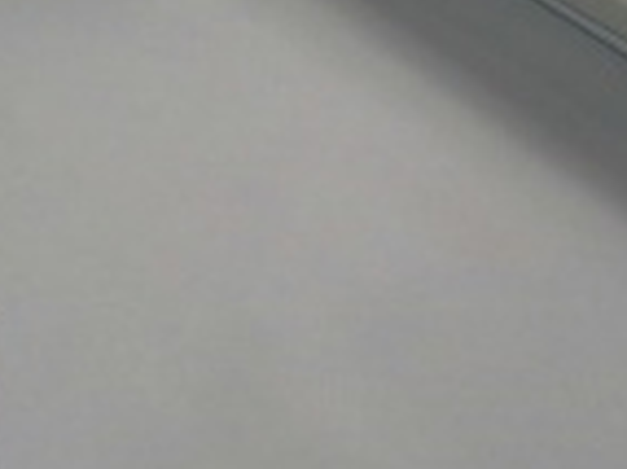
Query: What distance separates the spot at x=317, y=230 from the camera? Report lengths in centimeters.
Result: 22.9
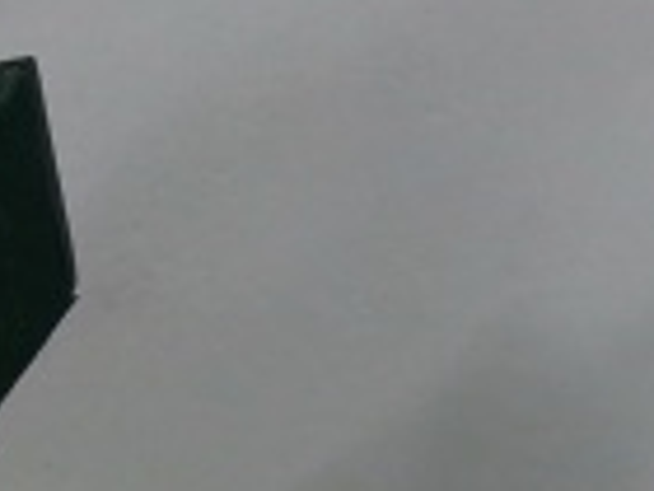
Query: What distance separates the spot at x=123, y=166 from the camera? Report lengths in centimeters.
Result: 17.6
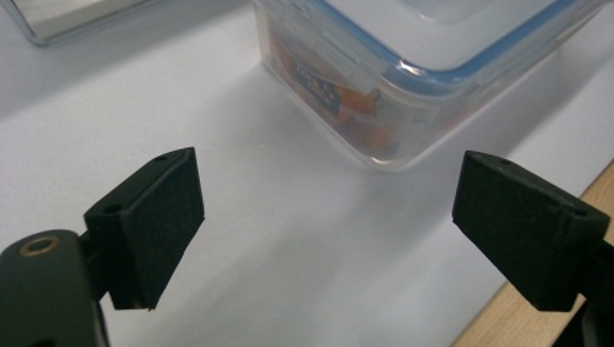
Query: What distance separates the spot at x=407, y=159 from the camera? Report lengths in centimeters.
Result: 16.0
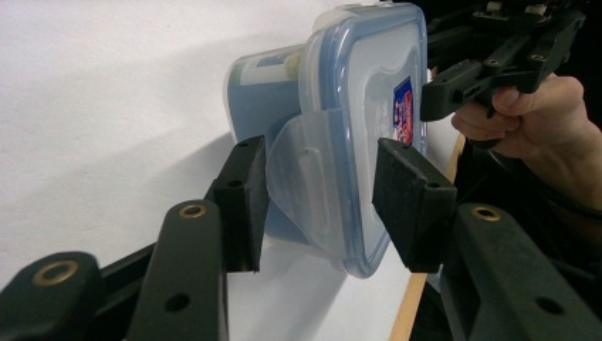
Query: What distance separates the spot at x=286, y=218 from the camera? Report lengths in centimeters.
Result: 13.7
